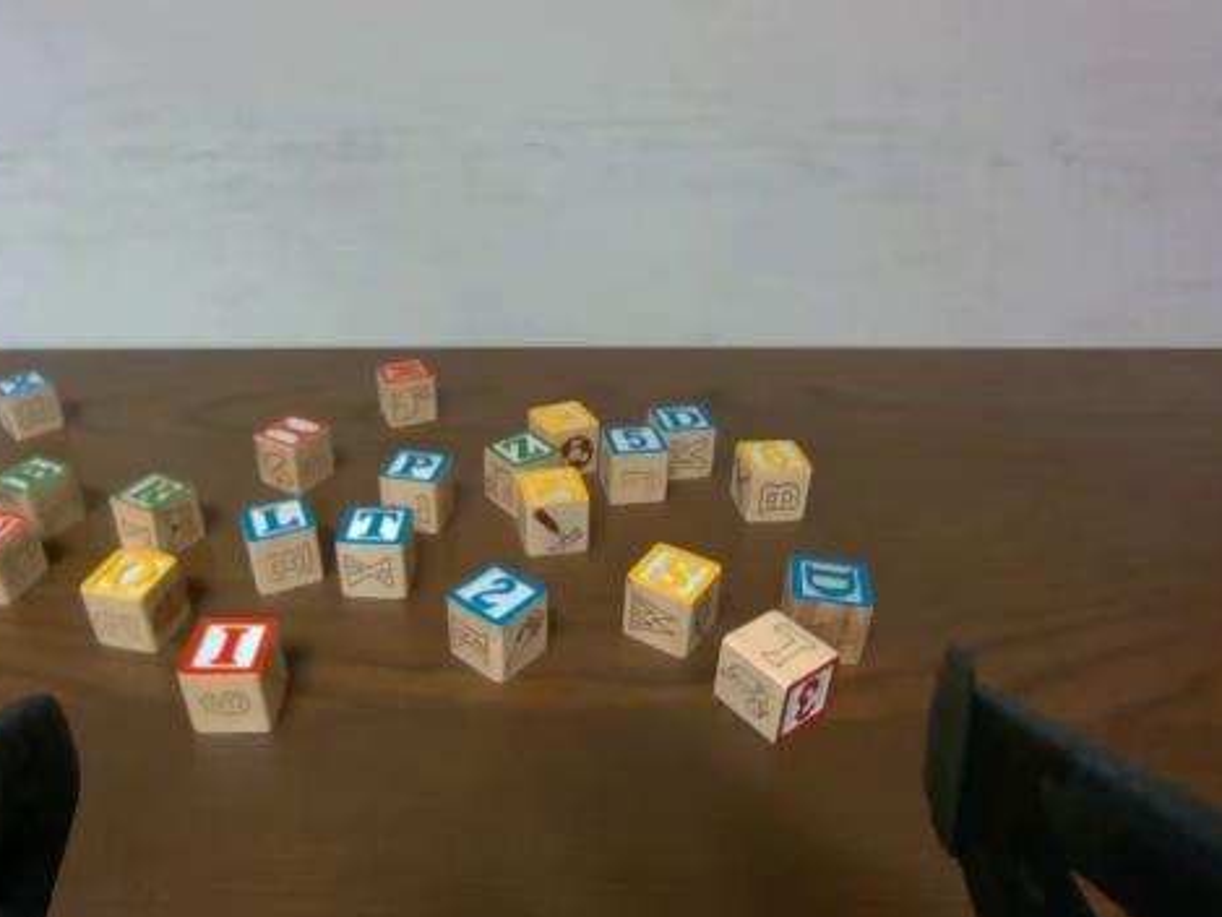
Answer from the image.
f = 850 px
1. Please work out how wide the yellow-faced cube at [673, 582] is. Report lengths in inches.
approx. 1.6 in
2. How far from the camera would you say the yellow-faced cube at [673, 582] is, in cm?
approx. 34.3 cm
